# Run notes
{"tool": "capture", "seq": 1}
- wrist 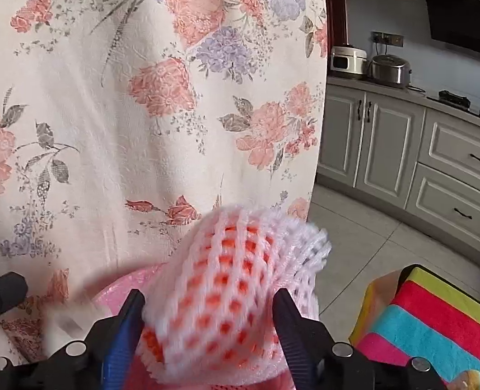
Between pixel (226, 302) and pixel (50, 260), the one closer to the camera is pixel (226, 302).
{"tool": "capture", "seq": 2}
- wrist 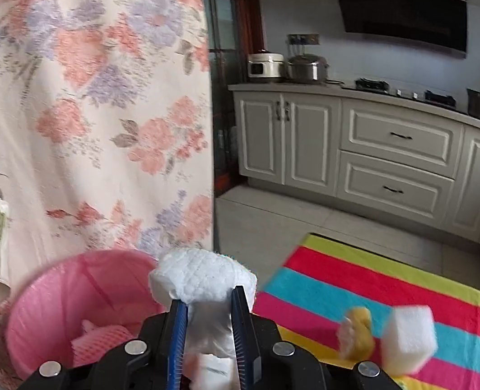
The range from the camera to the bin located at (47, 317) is 32.6cm.
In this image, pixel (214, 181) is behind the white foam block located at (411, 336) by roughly 193.1cm.
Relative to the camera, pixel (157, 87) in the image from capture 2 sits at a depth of 49.6cm.
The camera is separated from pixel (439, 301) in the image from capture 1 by 33.4cm.
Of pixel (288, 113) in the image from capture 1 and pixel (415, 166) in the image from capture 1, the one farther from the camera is pixel (415, 166) in the image from capture 1.
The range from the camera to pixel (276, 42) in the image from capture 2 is 210.4cm.
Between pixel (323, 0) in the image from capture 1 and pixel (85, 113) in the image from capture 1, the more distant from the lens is pixel (323, 0) in the image from capture 1.
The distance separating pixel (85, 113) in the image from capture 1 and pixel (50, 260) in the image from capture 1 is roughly 16.7cm.
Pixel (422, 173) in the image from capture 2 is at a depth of 135.9cm.
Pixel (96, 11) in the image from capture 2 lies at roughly 34.6cm from the camera.
